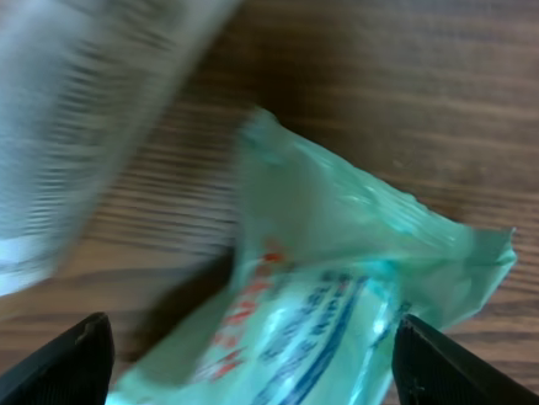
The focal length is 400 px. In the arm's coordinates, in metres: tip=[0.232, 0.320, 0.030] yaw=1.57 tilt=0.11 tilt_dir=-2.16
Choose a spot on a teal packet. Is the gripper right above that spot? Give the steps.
Teal packet: pixel (351, 260)
Where the gripper would land: (256, 294)
Error right in the image ≈ 0.026 m
Error up in the image ≈ 0.009 m
Image right, in the arm's axes = (cos(yaw), sin(yaw)) = (cos(1.57), sin(1.57)) = (0.001, 1.000)
Image up, in the arm's axes = (-sin(yaw), cos(yaw)) = (-1.000, 0.001)
Move = error right × image right + error up × image up = 0.026 × (0.001, 1.000) + 0.009 × (-1.000, 0.001) = (-0.009, 0.026) m
Goal = tip + move = (0.232, 0.320) + (-0.009, 0.026) = (0.223, 0.346) m
Distance to move = √((-0.009)² + 0.026²) = 0.028 m
Lined up (within 0.02 m)? 0.028 ≥ 0.02, so no
